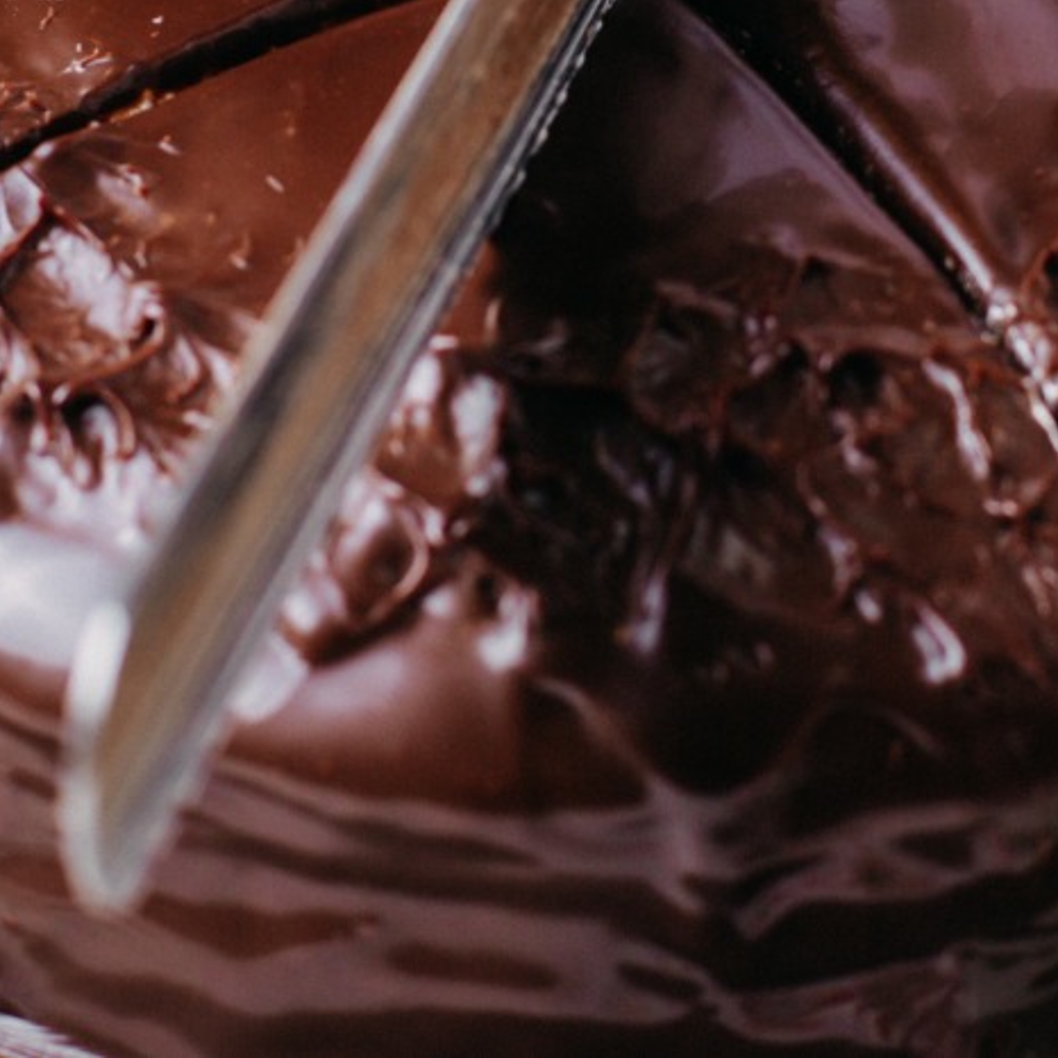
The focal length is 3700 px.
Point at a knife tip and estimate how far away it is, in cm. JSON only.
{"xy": [105, 782], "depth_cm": 30.6}
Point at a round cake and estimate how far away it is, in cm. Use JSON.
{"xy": [630, 423], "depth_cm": 37.5}
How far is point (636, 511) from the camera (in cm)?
37.1
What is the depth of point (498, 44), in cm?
37.2
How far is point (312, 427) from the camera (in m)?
0.331
